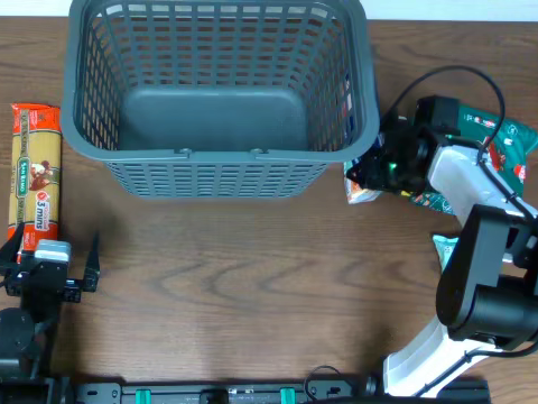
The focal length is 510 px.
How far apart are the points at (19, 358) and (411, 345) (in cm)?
46.9
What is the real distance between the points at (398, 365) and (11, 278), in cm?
51.6
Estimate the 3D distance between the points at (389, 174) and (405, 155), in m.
0.042
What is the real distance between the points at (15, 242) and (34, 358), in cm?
16.9
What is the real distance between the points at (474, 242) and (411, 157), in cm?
25.4
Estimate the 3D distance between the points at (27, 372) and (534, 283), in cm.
55.5
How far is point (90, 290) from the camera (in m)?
0.756
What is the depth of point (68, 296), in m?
0.724
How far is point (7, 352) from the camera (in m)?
0.573
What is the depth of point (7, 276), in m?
0.676
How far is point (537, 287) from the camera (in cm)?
47.9
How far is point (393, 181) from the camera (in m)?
0.821
